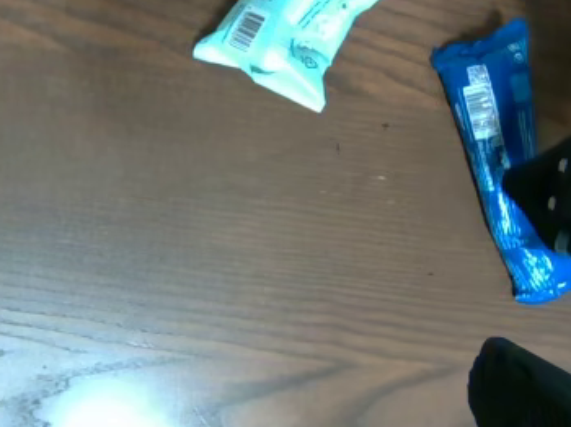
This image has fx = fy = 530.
1. Does the ray from the fingers go within 1 cm of the barcode seen at 247,30?
no
2. Find the left/right offset of the blue packet seen at 482,66 relative to the tips of the gripper. Report lengths in cm.
right by 17.9 cm
